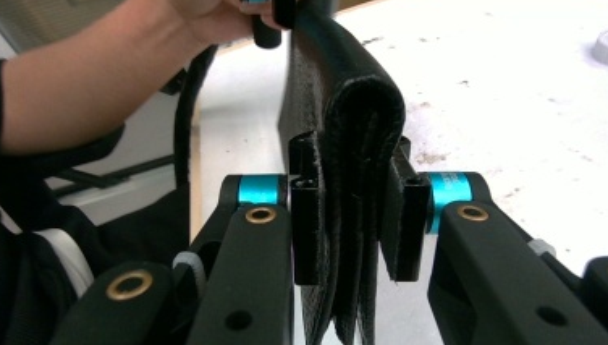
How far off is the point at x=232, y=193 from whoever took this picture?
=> 92 mm
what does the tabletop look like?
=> white with dark specks and smudges
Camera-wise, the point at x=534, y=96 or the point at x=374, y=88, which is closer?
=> the point at x=374, y=88
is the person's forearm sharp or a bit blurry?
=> a bit blurry
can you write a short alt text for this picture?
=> a gripper's two jaws hold a folded black item over a marked white table while a person's arm reaches in from the left.
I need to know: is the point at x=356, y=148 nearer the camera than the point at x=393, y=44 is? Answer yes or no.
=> yes
